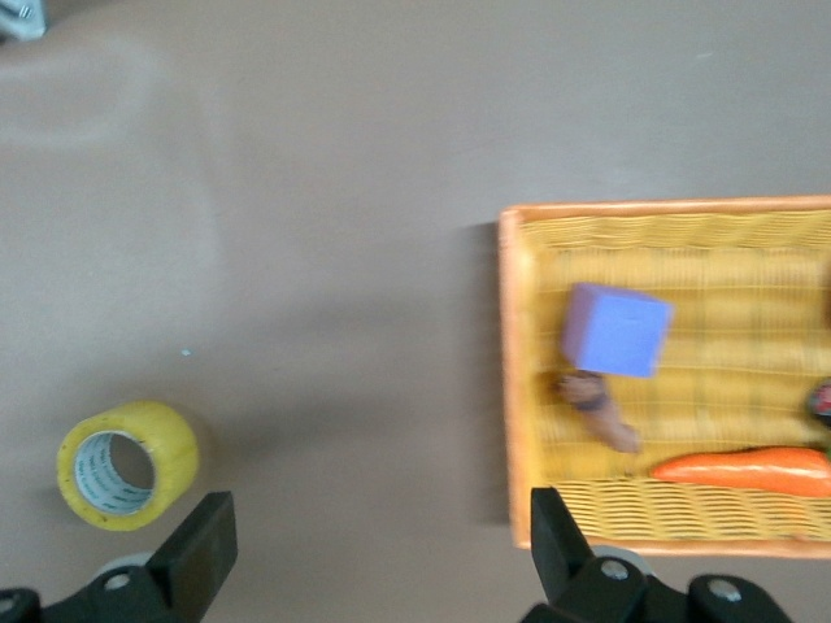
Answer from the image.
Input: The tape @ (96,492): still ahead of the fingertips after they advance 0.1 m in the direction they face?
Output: yes
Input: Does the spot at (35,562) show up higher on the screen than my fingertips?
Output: no
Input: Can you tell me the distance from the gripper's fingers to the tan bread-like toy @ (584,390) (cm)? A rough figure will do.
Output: 27 cm
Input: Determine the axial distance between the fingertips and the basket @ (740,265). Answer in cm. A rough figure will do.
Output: 28 cm
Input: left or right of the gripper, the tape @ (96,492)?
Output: left
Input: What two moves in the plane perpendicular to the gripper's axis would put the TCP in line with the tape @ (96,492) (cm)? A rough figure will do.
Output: left by 29 cm, down by 14 cm
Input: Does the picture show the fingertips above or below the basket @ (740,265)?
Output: below
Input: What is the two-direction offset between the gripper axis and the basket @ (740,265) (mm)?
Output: right by 296 mm, up by 70 mm
